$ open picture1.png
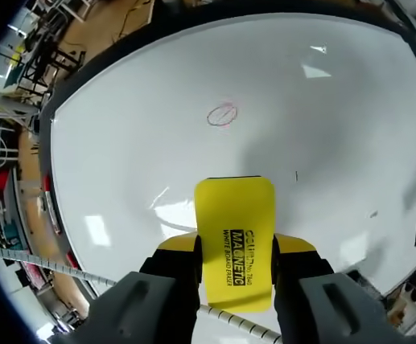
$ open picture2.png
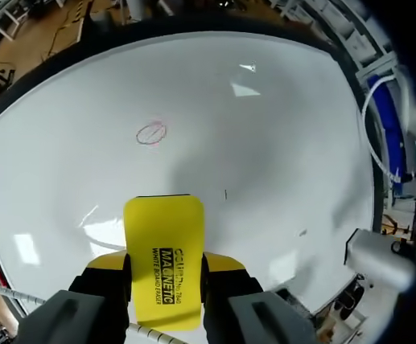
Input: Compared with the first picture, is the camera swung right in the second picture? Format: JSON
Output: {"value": "yes"}
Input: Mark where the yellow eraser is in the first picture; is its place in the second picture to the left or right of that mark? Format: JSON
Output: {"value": "left"}
